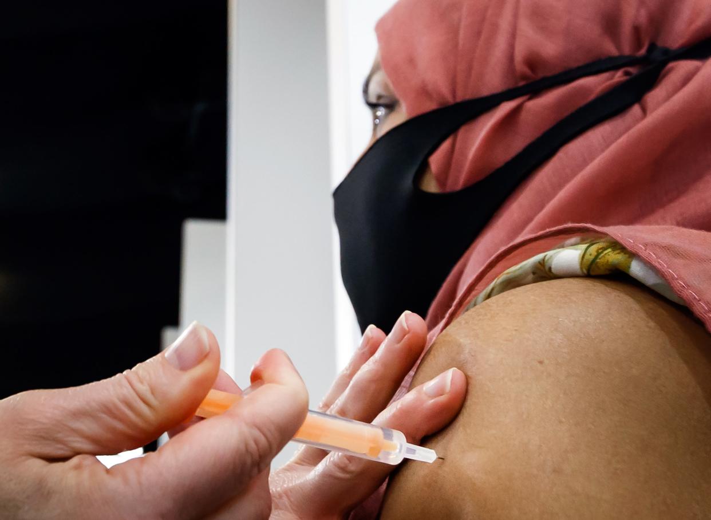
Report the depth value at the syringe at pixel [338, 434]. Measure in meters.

About 0.365 m

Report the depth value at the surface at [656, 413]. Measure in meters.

About 0.353 m

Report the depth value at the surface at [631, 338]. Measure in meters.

About 0.372 m

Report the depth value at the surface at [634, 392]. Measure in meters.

About 0.358 m

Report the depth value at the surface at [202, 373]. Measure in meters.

About 0.334 m

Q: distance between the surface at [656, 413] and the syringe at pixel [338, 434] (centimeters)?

About 11.0 cm

